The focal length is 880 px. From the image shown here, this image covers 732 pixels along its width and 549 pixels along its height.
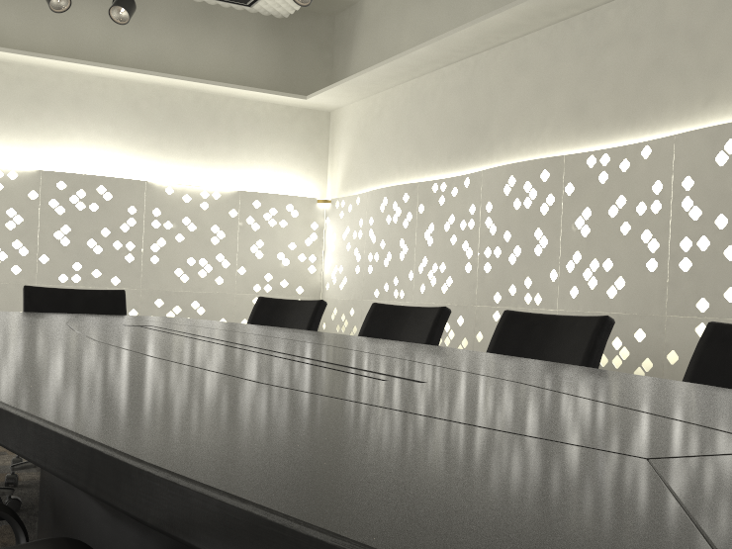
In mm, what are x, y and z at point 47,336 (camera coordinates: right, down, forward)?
(-675, 132, 1851)

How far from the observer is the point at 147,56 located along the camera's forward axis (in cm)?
542

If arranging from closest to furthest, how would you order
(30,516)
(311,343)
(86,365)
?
(86,365) < (311,343) < (30,516)

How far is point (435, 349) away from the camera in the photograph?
2.07m

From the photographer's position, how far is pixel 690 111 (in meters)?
3.21

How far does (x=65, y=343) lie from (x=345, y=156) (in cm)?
420

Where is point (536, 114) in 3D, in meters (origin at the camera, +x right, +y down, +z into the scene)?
(0.77, -0.72, 4.00)

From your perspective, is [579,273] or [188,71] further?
[188,71]

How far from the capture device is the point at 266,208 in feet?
18.4

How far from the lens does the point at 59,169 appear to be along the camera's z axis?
5.18m

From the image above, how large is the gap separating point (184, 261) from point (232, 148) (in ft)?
2.73

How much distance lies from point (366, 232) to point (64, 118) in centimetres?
191

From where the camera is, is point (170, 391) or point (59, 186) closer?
point (170, 391)

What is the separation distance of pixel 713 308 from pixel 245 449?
2683mm

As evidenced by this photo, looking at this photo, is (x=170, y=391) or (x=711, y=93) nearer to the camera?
(x=170, y=391)

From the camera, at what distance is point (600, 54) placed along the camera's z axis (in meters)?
3.65

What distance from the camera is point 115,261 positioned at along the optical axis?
5.19 meters

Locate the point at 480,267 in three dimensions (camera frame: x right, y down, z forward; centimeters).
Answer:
(55, -3, 421)

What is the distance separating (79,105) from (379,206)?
1.89m

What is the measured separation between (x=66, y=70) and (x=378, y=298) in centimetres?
227

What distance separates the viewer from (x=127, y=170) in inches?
211

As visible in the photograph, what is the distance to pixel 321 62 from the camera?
5.97 metres

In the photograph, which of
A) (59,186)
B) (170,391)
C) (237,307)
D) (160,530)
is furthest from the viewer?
(237,307)
